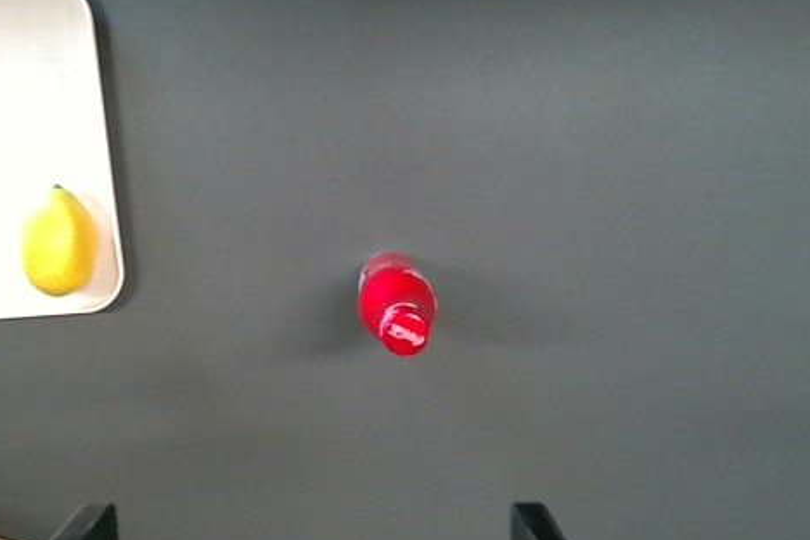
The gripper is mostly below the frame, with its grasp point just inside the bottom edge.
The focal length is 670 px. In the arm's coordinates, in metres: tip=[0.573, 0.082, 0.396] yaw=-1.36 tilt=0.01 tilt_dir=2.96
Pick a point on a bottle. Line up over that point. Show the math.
Bottle: at (397, 302)
Going straight down, the gripper lands at: (341, 283)
Gap right in the picture ≈ 0.035 m
Gap up in the picture ≈ 0.010 m, ignoring height (the point only appears below the landing spot because of the viewpoint)
Picture right, in the arm's axes = (cos(yaw), sin(yaw)) = (cos(-1.36), sin(-1.36)) = (0.209, -0.978)
Picture up, in the arm's axes = (-sin(yaw), cos(yaw)) = (0.978, 0.209)
Move = gap right × picture right + gap up × picture up = 0.035 × (0.209, -0.978) + 0.010 × (0.978, 0.209) = (0.017, -0.032) m
Goal = tip + move = (0.573, 0.082) + (0.017, -0.032) = (0.590, 0.050) m
Distance to move = √(0.017² + (-0.032)²) = 0.036 m
Lined up to begin with (within 0.02 m)? 0.036 ≥ 0.02, so no
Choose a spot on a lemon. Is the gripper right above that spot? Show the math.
Lemon: at (61, 234)
Going straight down, the gripper lands at: (341, 283)
Gap right in the picture ≈ -0.210 m
Gap up in the picture ≈ 0.047 m
Picture right, in the arm's axes = (cos(yaw), sin(yaw)) = (cos(-1.36), sin(-1.36)) = (0.209, -0.978)
Picture up, in the arm's axes = (-sin(yaw), cos(yaw)) = (0.978, 0.209)
Move = gap right × picture right + gap up × picture up = -0.210 × (0.209, -0.978) + 0.047 × (0.978, 0.209) = (0.002, 0.215) m
Goal = tip + move = (0.573, 0.082) + (0.002, 0.215) = (0.575, 0.297) m
Distance to move = √(0.002² + 0.215²) = 0.215 m
Lined up (within 0.02 m)? 0.215 ≥ 0.02, so no
